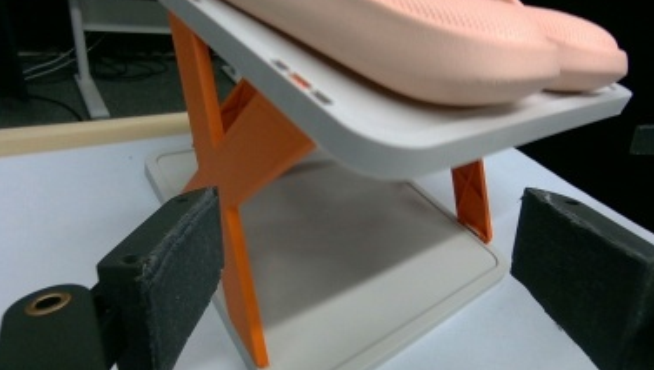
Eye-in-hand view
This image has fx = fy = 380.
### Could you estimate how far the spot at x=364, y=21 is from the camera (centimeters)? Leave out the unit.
13.7

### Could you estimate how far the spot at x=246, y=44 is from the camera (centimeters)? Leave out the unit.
14.8

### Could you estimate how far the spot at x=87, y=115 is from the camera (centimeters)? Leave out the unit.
156.9

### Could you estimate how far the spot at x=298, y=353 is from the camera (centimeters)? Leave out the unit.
22.6

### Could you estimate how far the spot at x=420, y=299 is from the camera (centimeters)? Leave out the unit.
28.0

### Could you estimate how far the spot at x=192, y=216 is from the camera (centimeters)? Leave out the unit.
8.1

